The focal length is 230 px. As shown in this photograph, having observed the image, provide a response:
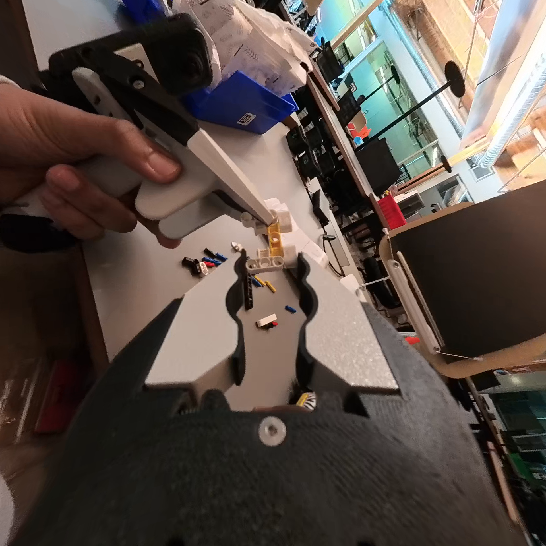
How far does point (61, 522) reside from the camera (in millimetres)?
39

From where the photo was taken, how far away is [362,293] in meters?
0.676

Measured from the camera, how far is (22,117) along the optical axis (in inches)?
4.54

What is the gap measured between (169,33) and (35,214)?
0.509 ft

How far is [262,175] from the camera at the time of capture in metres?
0.485

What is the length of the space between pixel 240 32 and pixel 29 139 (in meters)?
0.330

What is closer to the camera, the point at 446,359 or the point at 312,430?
the point at 312,430

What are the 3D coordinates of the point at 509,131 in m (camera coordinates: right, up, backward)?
(3.863, 2.308, -3.738)

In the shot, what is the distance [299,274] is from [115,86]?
0.145 m

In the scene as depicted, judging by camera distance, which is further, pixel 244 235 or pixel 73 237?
pixel 244 235

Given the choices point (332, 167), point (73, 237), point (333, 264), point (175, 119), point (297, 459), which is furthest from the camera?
point (332, 167)

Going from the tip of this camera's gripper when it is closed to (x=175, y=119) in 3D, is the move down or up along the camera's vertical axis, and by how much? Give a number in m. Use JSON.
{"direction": "up", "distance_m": 0.071}

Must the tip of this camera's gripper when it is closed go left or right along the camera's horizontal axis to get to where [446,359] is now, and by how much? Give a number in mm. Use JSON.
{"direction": "right", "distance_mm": 359}

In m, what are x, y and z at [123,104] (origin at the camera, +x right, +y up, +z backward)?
(-0.087, 0.098, -0.133)

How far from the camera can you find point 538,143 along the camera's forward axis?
13.981ft

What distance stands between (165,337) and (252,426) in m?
0.042

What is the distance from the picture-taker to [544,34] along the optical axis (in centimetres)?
245.1

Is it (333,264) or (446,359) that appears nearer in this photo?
(446,359)

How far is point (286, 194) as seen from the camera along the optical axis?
55.6 centimetres

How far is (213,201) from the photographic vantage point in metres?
0.163

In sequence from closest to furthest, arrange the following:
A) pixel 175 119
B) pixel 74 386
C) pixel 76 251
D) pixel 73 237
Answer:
pixel 175 119 → pixel 73 237 → pixel 76 251 → pixel 74 386

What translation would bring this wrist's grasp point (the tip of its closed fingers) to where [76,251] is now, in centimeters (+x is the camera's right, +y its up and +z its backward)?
(-15.4, 0.3, -2.7)

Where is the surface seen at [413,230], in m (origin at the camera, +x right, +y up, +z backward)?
(0.310, 0.095, -0.508)

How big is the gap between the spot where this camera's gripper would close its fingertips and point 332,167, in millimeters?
673

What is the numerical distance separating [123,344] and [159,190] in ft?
0.396

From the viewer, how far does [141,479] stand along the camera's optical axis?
4.3 centimetres

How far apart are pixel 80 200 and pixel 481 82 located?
5316 mm
